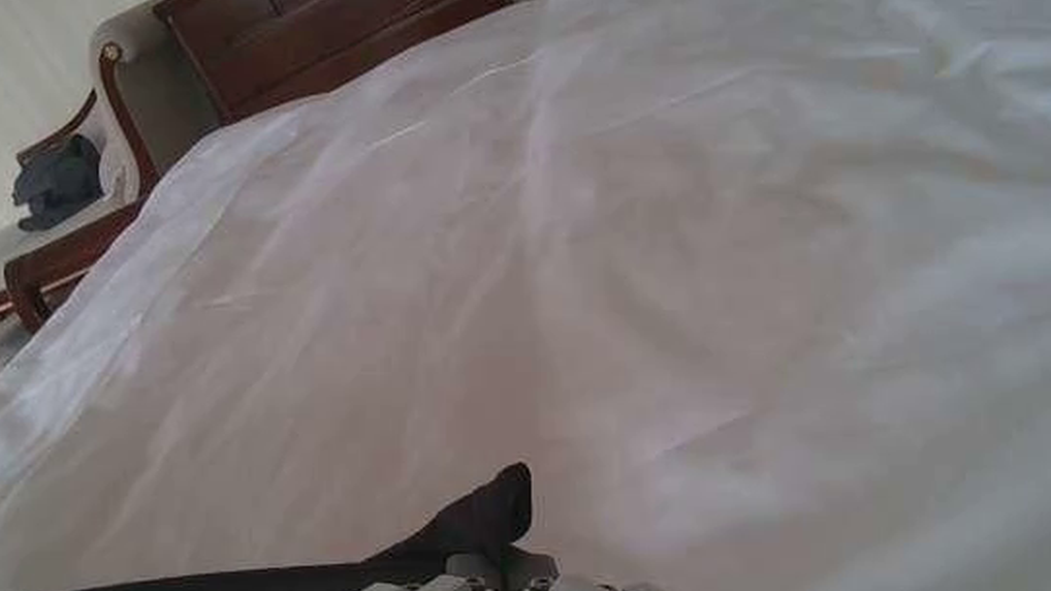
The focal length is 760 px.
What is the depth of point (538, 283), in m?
0.46
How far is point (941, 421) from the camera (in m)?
0.28
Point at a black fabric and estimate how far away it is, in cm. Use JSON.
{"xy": [57, 183], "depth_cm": 298.9}
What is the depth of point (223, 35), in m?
2.68
